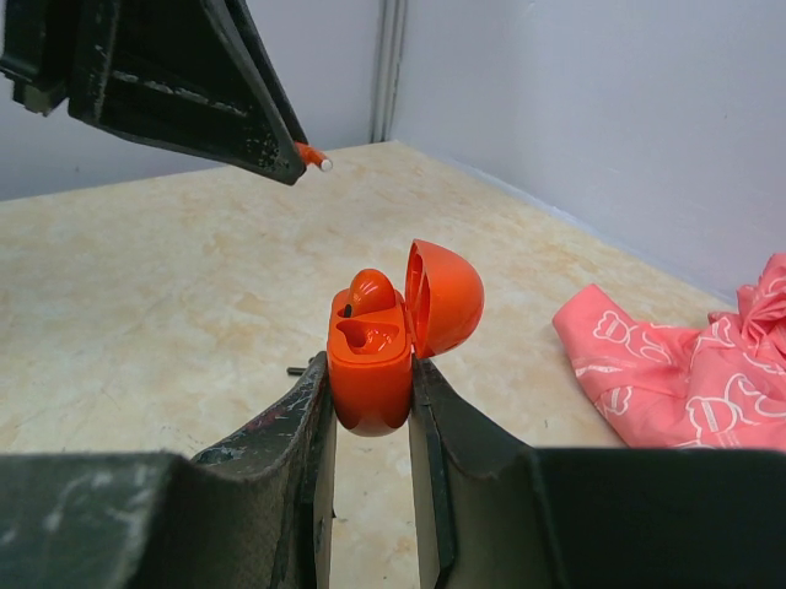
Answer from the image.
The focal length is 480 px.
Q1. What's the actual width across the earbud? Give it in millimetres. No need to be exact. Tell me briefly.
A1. Close to 13 millimetres.

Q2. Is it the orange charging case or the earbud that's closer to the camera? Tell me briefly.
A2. The orange charging case, I think.

